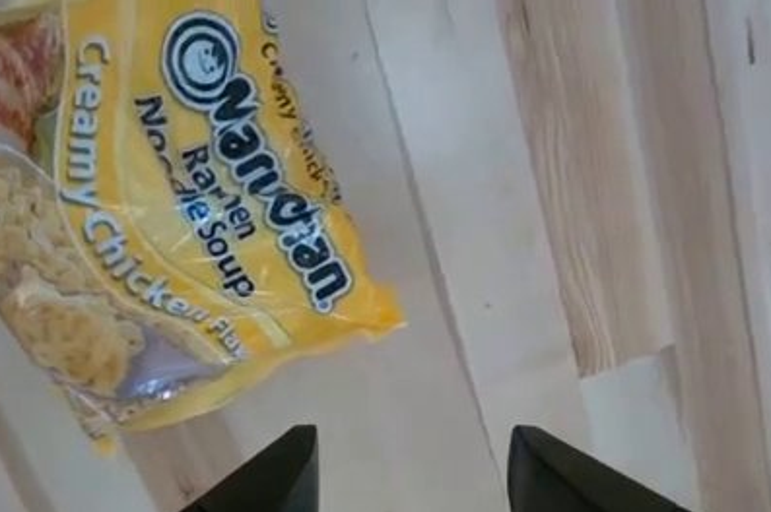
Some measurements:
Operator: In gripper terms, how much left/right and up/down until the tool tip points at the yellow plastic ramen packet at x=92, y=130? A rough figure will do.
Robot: 8 cm to the left, 5 cm up
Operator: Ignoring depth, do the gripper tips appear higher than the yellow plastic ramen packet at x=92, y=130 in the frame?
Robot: no
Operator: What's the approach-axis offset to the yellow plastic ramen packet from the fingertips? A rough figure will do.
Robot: approximately 7 cm
